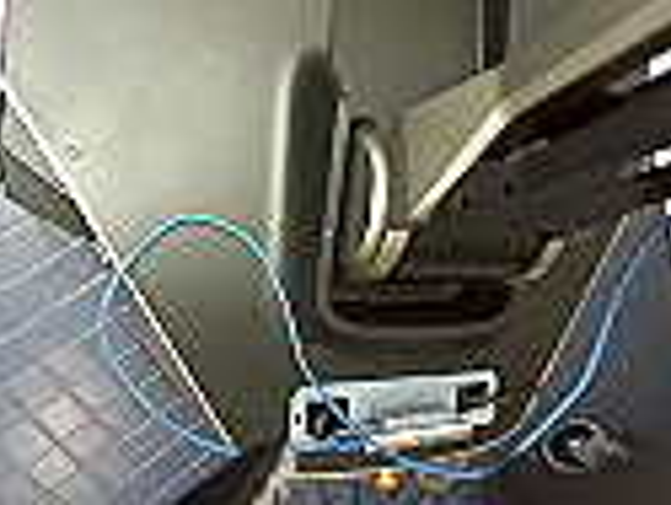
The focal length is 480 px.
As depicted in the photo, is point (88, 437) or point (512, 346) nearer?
point (512, 346)

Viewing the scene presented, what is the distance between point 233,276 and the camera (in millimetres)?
370

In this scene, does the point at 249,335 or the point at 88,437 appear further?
the point at 88,437

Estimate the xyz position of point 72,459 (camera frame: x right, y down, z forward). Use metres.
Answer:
(-0.355, 0.280, 0.650)

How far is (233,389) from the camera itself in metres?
0.37

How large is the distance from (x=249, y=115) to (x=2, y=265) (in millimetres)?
409

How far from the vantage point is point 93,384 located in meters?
0.65

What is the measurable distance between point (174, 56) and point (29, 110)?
0.335 ft

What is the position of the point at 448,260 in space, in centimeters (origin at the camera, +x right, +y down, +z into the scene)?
(8.5, 0.6, 35.9)

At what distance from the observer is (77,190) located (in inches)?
12.63

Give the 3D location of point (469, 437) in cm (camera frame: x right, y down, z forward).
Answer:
(13.3, 18.4, 46.9)

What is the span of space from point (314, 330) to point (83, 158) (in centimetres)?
20.7

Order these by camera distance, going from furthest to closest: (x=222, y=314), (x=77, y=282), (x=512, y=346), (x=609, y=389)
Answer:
(x=609, y=389) → (x=77, y=282) → (x=512, y=346) → (x=222, y=314)

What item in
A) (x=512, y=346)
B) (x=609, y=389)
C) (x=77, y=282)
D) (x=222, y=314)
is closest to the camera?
(x=222, y=314)

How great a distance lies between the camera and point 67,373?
63.1 cm

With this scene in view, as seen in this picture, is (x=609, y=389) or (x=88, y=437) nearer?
(x=88, y=437)

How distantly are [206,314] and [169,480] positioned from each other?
1.571ft

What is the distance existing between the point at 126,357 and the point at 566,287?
22.15 inches

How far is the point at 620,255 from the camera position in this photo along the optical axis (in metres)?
1.05

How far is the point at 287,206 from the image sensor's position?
1.254 ft

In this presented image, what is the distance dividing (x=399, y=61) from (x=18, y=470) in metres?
0.68

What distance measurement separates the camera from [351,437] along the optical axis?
1.307 ft

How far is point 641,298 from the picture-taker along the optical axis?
1.10 m
